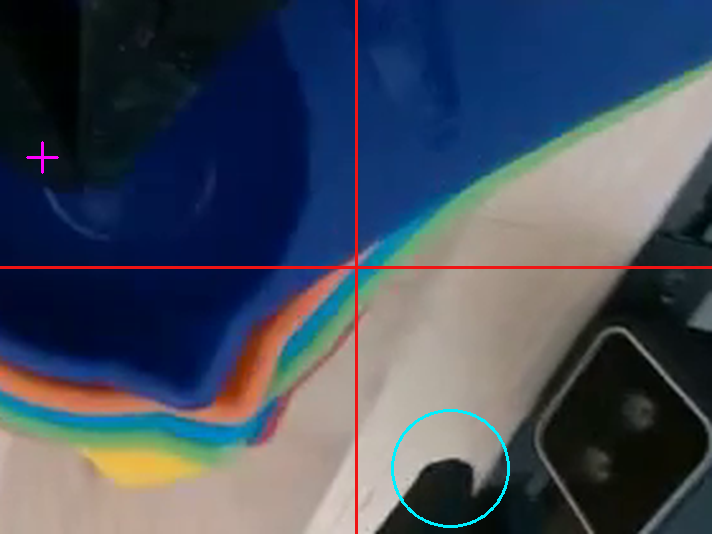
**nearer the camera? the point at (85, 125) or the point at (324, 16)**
the point at (85, 125)

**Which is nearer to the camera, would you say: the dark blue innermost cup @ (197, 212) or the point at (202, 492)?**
the dark blue innermost cup @ (197, 212)

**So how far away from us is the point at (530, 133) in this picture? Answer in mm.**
~110 millimetres

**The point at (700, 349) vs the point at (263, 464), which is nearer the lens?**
the point at (700, 349)

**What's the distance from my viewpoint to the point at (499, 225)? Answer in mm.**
~211 millimetres

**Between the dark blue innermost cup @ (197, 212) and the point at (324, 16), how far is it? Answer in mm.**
~31 millimetres

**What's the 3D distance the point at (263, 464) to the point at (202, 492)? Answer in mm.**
~21 millimetres

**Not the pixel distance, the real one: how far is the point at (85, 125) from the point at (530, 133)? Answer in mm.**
~56 millimetres

